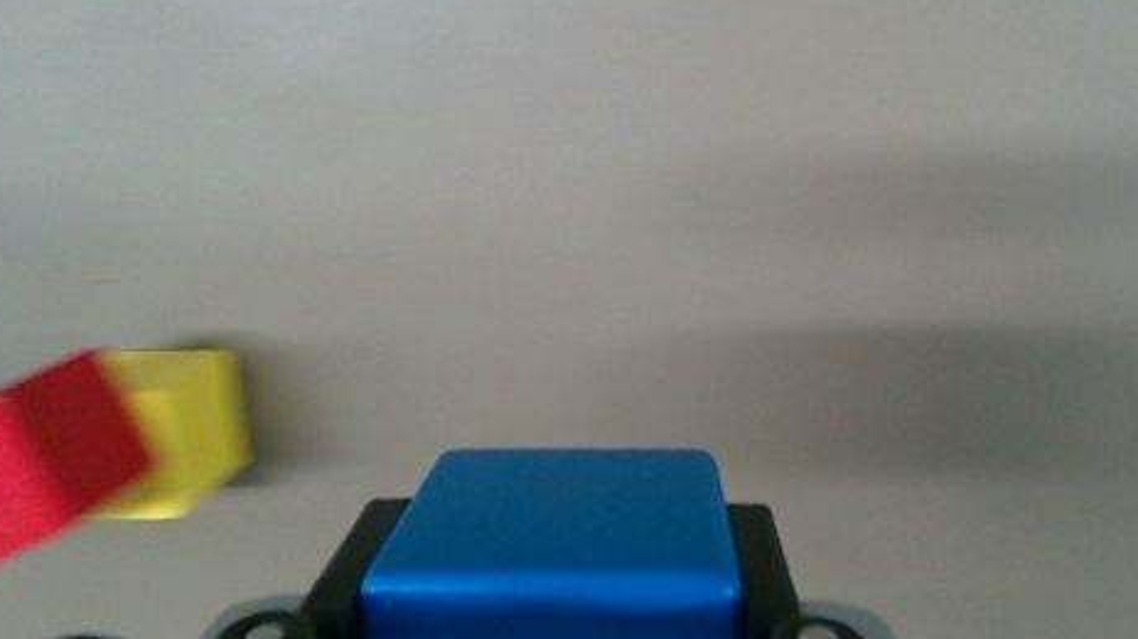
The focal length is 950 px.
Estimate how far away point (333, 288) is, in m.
0.370
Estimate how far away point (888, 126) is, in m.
0.337
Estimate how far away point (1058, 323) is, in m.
0.343
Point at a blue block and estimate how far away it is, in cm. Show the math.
Location: (546, 623)
Endpoints: (362, 623), (741, 623)
Span in pixels = 741 − 362 = 379 px
Real span ≈ 4.8 cm
Depth = focal length × real span ÷ span in pixels = 950 × 4.8 ÷ 379 = 12.0 cm
